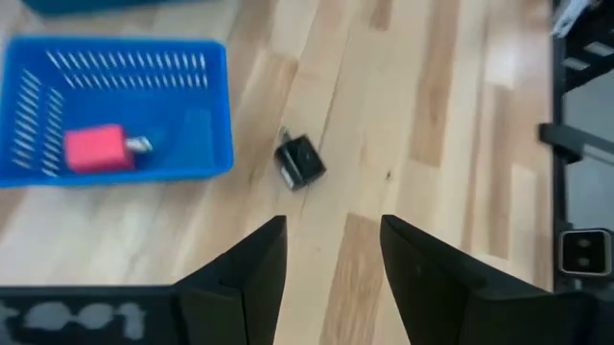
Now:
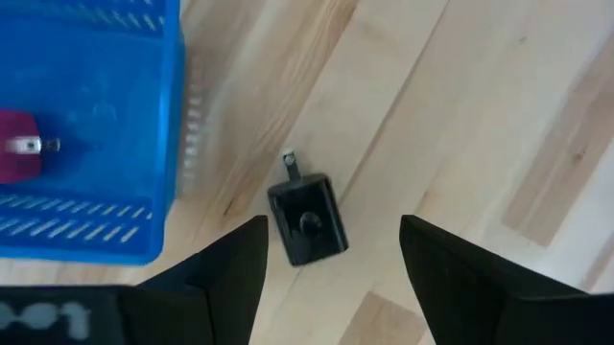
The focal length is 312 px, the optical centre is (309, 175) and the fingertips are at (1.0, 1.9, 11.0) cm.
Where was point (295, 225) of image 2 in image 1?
[294, 159]
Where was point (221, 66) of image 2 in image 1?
[235, 101]
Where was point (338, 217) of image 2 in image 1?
[317, 154]
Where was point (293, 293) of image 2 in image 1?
[302, 219]
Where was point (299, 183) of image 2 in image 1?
[292, 139]
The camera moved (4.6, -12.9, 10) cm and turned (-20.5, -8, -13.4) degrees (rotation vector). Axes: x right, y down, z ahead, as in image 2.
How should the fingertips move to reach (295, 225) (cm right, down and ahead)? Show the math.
In image 1: (294, 159)
Lens distortion: small
Without the rotation = (294, 159) rotated by (20.5, 8, 13.4) degrees = (357, 42)
Disparity in y = 42 - 225 = -183 px
Pixels from centre = 42 - 175 = -133 px
Depth = (focal length * move down - pixels from centre * move ahead) / disparity = (312 * (-12.9) - (-133) * 10) / (-183) = (-4024.8 - (-1330)) / (-183) = -2694.8 / (-183) = 14.7 cm
Right of the camera = (x - centre x) * depth / focal length = (295 - 309) * 14.7 / 312 = -0.7 cm
Down from the camera = (y - centre y) * depth / focal length = (225 - 175) * 14.7 / 312 = 2.4 cm
From the fingertips = (right, down, depth) - fingertips = (-0.7, 2.4, 14.7) - (1.0, 1.9, 11.0) = (-1.7, 0.5, 3.7) cm
Between the fingers? no
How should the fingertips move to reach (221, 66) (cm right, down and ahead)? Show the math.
In image 1: (235, 101)
Lens distortion: small
Without the rotation = (235, 101) rotated by (20.5, 8, 13.4) degrees = (307, -44)
Disparity in y = -44 - 66 = -110 px
Pixels from centre = -44 - 175 = -219 px
Depth = (focal length * move down - pixels from centre * move ahead) / disparity = (312 * (-12.9) - (-219) * 10) / (-110) = (-4024.8 - (-2190)) / (-110) = -1834.8 / (-110) = 16.7 cm
Right of the camera = (x - centre x) * depth / focal length = (221 - 309) * 16.7 / 312 = -4.7 cm
Down from the camera = (y - centre y) * depth / focal length = (66 - 175) * 16.7 / 312 = -5.8 cm
From the fingertips = (right, down, depth) - fingertips = (-4.7, -5.8, 16.7) - (1.0, 1.9, 11.0) = (-5.7, -7.7, 5.7) cm
Between the fingers? no
